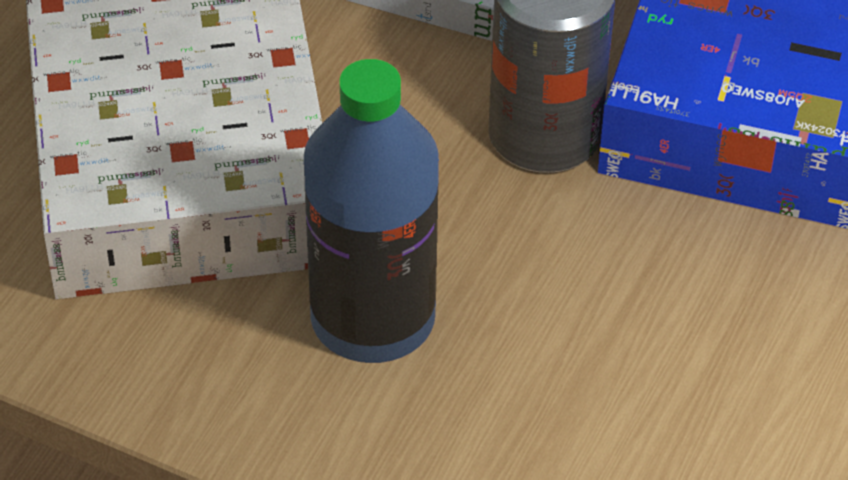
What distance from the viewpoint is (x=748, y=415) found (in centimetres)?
124.0

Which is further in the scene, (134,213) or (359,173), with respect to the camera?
(134,213)

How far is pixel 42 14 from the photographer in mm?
1348

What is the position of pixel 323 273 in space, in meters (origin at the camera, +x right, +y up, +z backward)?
(-0.052, -0.017, -1.219)

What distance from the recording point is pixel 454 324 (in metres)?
1.278

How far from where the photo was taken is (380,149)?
3.786 ft

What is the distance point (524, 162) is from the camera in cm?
134.2

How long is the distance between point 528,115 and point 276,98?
14.1 cm

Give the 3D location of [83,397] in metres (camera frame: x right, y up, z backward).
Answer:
(-0.180, -0.083, -1.244)

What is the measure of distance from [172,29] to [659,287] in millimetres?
314

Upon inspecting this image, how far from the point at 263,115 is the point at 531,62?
0.151 m

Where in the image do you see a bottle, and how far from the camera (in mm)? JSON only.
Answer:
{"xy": [371, 220], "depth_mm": 1171}

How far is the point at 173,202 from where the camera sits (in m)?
1.257

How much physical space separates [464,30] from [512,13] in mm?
157

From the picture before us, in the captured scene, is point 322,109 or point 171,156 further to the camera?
point 322,109

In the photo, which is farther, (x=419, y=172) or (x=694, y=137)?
(x=694, y=137)

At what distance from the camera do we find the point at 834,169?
4.237ft

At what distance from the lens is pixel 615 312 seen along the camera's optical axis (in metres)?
1.284
